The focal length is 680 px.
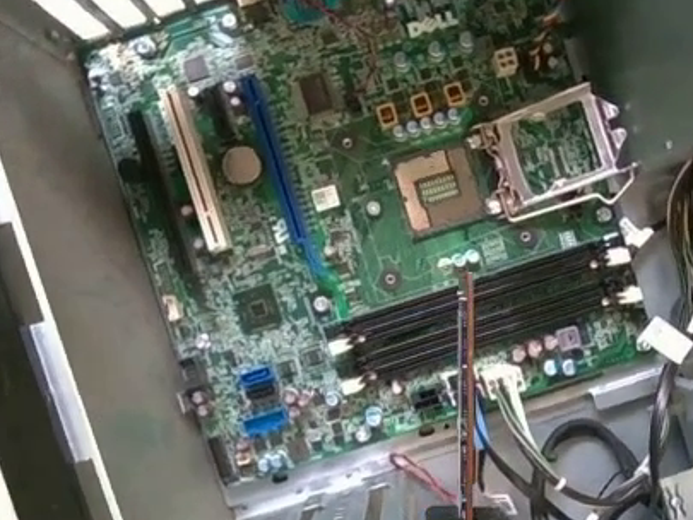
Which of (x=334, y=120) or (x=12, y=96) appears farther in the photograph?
(x=334, y=120)

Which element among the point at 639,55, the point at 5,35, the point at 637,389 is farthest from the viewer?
the point at 637,389

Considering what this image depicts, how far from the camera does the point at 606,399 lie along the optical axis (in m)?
0.350

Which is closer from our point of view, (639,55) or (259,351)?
(639,55)

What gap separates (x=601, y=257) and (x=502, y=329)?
0.063m

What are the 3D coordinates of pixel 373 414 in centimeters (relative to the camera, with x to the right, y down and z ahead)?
(1.4, 8.1, 34.8)

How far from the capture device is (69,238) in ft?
1.006

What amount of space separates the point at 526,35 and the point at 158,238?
221 mm

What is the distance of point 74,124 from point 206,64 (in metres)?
0.073

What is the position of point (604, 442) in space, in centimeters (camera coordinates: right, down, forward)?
(14.2, 10.0, 35.4)

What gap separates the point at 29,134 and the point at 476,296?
0.217 m

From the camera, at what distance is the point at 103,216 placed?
347 millimetres

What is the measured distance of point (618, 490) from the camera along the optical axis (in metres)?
0.306

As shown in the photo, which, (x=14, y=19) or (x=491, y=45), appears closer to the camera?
(x=14, y=19)

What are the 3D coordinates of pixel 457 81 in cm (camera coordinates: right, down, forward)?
(5.9, -9.3, 35.9)

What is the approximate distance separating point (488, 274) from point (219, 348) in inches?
5.80

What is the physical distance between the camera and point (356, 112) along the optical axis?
362 mm

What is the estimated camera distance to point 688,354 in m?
0.346

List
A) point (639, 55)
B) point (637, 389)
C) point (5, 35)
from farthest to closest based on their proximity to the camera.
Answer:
point (637, 389) > point (5, 35) > point (639, 55)

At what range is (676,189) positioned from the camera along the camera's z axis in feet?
1.106

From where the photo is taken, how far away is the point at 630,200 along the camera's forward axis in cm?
35.6

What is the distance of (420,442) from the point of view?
362mm

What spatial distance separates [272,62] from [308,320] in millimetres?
137
